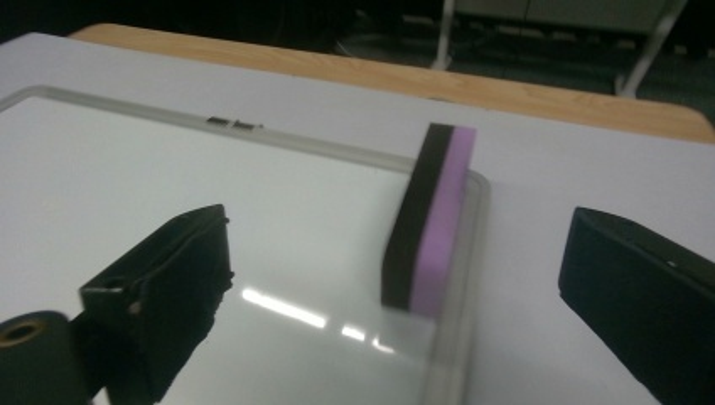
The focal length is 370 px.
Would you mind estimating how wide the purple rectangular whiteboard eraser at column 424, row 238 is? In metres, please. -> 0.028 m.
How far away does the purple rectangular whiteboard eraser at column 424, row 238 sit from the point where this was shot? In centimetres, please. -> 16.1 cm.
